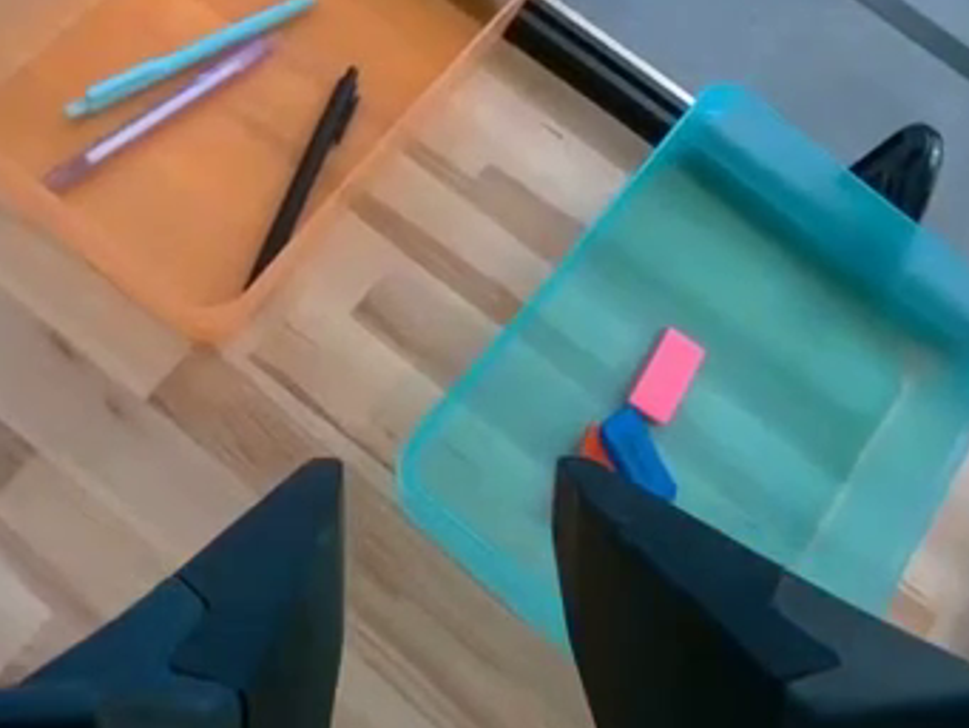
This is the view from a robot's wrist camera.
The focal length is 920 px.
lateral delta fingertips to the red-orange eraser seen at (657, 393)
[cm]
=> 12.2 centimeters right.
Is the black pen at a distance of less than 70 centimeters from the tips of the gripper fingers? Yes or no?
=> Yes.
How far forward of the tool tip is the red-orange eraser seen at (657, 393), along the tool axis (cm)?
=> Roughly 30.6 centimeters.
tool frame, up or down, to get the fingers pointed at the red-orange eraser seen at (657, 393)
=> Down.
